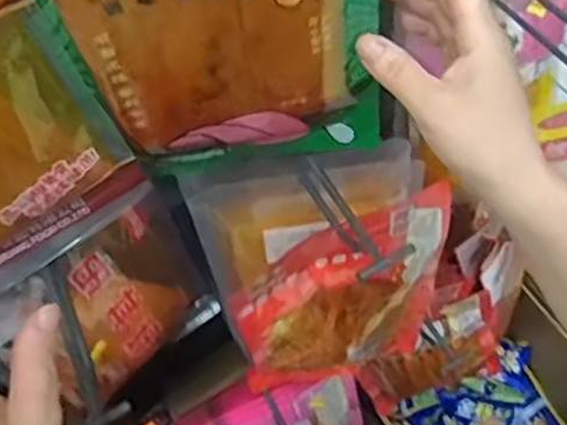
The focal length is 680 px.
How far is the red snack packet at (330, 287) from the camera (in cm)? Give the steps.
Edges: (236, 319), (447, 235)
Real size ~ 18.8 cm
Size in the image = sqrt((447 - 236)**2 + (319 - 235)**2) = 227 px
Depth = focal length * real size / size in the image = 680 * 18.8 / 227 = 56.3 cm
